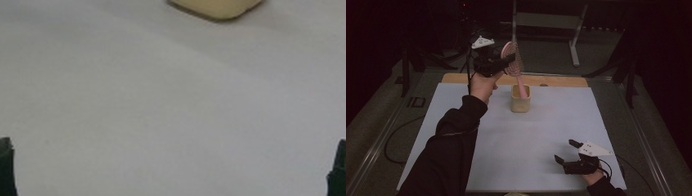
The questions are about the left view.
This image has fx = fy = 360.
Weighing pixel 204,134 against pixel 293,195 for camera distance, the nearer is pixel 293,195.
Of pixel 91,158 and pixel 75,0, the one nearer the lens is pixel 91,158.
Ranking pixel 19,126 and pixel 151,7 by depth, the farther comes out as pixel 151,7.
